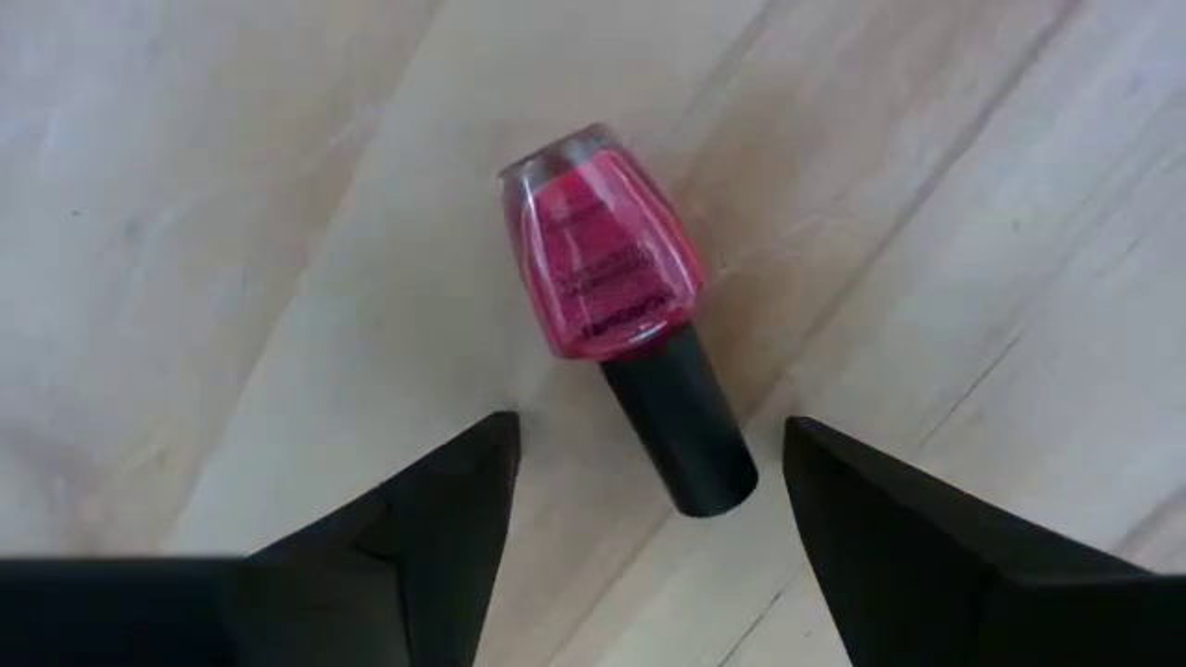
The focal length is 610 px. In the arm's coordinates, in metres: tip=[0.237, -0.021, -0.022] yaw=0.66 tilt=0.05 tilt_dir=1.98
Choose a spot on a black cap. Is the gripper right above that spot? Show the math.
Black cap: pixel (664, 386)
Spot straight below the gripper: (652, 440)
Offset right in the image ~ -0.001 m
Offset up in the image ~ 0.018 m
Image right, in the arm's axes = (cos(yaw), sin(yaw)) = (cos(0.66), sin(0.66)) = (0.790, 0.613)
Image up, in the arm's axes = (-sin(yaw), cos(yaw)) = (-0.613, 0.790)
Move = offset right * image right + offset up * image up = -0.001 * (0.790, 0.613) + 0.018 * (-0.613, 0.790) = (-0.012, 0.014) m
New position = tip + move = (0.237, -0.021) + (-0.012, 0.014) = (0.225, -0.007) m
Length of the move = sqrt((-0.012)**2 + 0.014**2) = 0.018 m
Lined up (within 0.02 m)? 0.018 < 0.02, so yes
